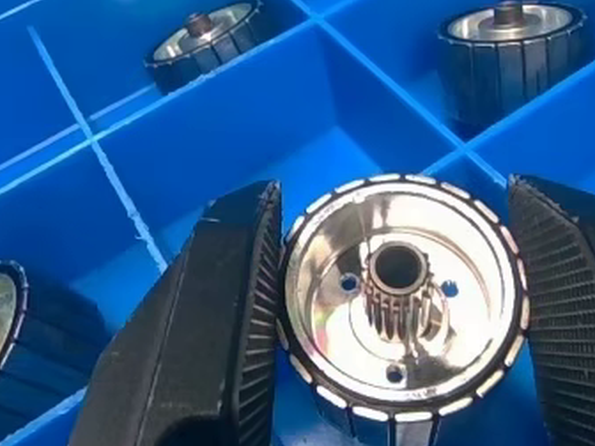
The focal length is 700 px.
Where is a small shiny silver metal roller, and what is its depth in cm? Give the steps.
Location: (402, 307)
Endpoints: (309, 207), (491, 388)
Span in pixels = sqrt((491 - 309)**2 + (388 - 207)**2) = 257 px
True span ~ 3.5 cm
Depth = focal length * true span / span in pixels = 700 * 3.5 / 257 = 9.5 cm
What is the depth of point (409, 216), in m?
0.103
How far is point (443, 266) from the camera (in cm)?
9.9
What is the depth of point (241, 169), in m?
0.165
